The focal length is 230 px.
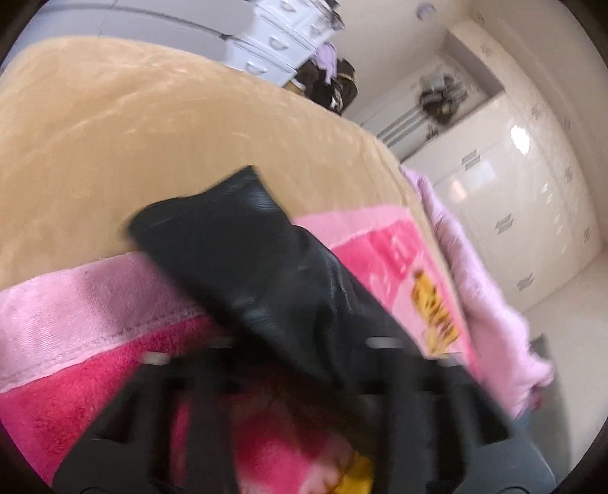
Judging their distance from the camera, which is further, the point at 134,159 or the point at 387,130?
the point at 387,130

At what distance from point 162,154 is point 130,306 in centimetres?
11.8

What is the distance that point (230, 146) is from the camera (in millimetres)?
213

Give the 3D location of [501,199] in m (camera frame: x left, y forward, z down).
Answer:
(-2.167, 1.858, -0.468)

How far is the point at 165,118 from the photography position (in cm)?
16.5

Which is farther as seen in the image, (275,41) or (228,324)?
(275,41)

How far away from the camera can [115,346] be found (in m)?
0.07

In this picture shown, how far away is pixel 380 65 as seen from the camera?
2.01m

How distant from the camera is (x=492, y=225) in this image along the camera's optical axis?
1.98 metres

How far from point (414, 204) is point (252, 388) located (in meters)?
1.11

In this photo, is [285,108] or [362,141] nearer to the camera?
[285,108]

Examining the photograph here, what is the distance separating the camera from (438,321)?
1.323 ft

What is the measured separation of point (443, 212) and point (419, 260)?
98.4cm

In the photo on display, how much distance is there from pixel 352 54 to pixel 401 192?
70.96 inches

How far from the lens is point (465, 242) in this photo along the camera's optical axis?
100.2 cm

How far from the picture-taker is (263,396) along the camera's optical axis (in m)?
0.11

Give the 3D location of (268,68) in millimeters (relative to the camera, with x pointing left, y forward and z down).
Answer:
(198, 1054, -985)
